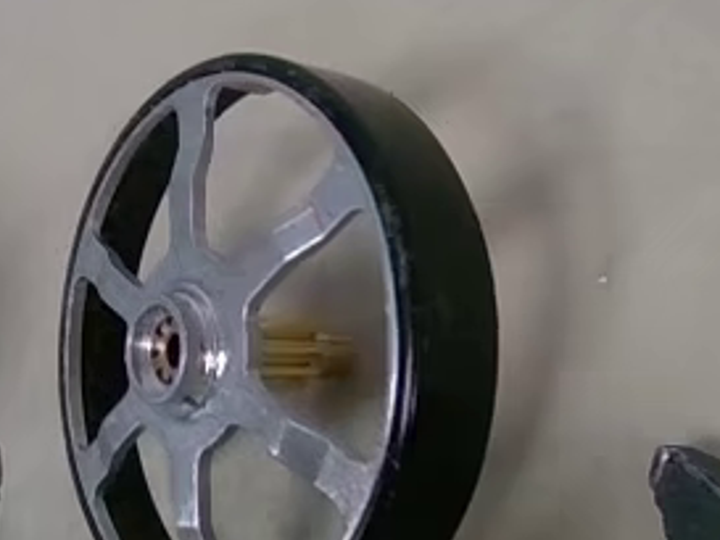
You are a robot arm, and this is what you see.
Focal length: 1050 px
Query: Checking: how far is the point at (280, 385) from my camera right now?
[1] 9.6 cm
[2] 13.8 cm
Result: 2
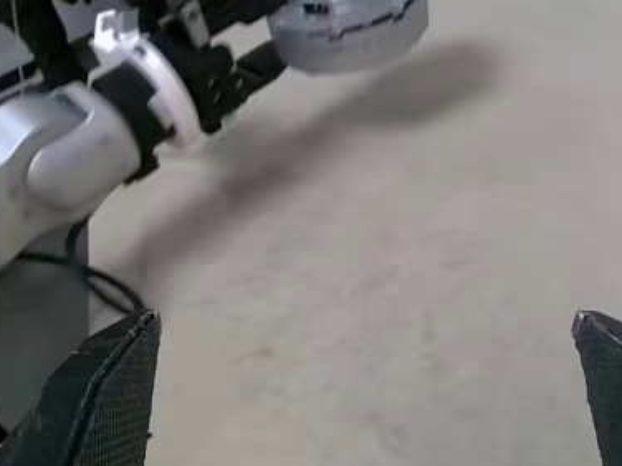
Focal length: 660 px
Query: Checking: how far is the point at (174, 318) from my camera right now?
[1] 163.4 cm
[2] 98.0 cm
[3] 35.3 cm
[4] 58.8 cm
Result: 3
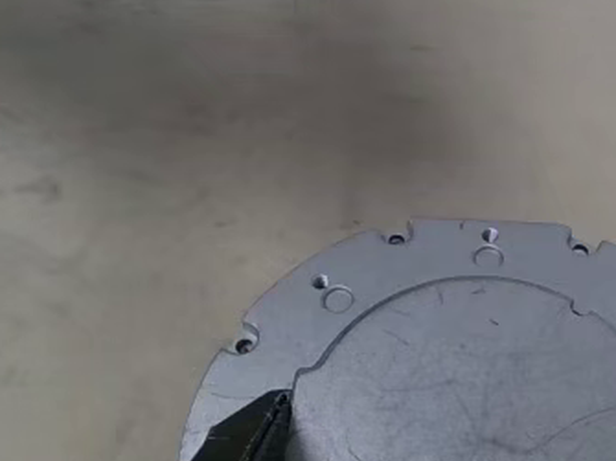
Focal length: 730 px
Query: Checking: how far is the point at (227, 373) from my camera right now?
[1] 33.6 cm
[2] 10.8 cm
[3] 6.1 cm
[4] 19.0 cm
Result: 2
